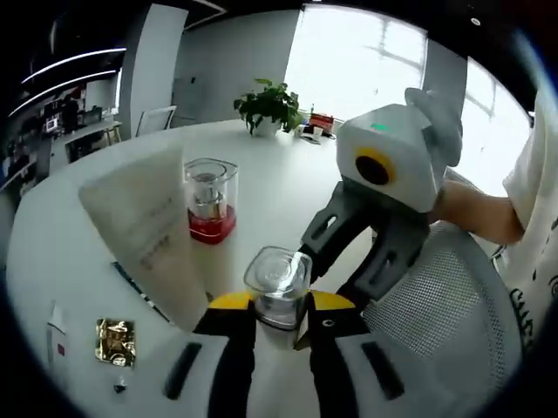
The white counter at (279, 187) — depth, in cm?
Approximately 47.4 centimeters.
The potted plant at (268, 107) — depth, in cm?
Approximately 83.7 centimeters.
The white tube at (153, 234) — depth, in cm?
Approximately 7.4 centimeters.
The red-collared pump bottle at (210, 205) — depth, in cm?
Approximately 11.6 centimeters.
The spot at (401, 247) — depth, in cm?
Approximately 10.5 centimeters.
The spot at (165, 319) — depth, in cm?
Approximately 15.4 centimeters.
